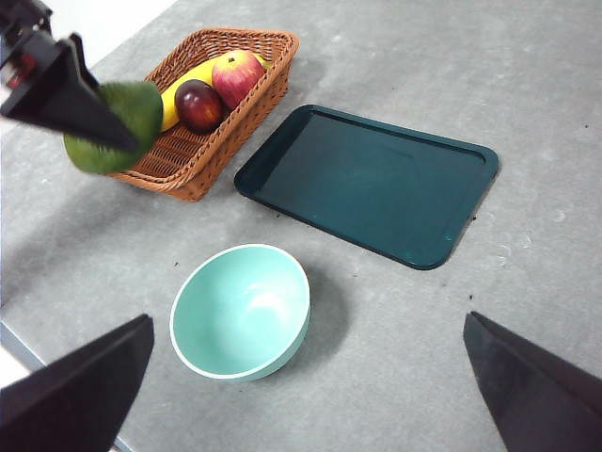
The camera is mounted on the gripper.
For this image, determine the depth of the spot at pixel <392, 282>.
15.4 inches

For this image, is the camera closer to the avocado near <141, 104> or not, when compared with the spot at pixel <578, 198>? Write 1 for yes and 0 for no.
1

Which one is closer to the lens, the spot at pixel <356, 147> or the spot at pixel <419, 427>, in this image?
The spot at pixel <419, 427>

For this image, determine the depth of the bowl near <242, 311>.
15.8 inches

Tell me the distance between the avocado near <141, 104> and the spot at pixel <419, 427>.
12.9 inches

